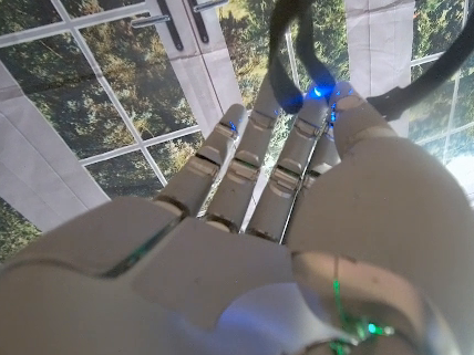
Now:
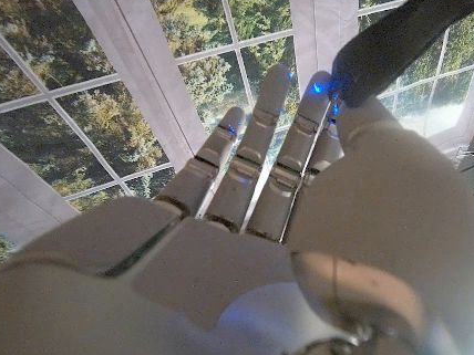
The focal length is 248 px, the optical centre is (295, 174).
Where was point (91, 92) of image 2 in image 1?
[175, 141]
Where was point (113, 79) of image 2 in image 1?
[194, 129]
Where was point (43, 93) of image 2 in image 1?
[138, 143]
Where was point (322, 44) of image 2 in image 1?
[376, 92]
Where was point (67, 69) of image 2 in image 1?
[159, 122]
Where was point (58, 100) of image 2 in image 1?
[148, 148]
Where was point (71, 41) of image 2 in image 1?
[167, 100]
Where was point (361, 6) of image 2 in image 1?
[414, 57]
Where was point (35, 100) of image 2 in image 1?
[131, 148]
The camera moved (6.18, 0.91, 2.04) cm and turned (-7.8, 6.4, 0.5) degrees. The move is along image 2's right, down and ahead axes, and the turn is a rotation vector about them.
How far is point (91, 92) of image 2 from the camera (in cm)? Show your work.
In image 1: (175, 141)
Lens distortion: small, but non-square pixels can throw off triangulation
Estimated depth: about 43.5 cm
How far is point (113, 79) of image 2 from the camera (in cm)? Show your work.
In image 1: (194, 129)
Lens distortion: small, but non-square pixels can throw off triangulation
Estimated depth: about 43.5 cm
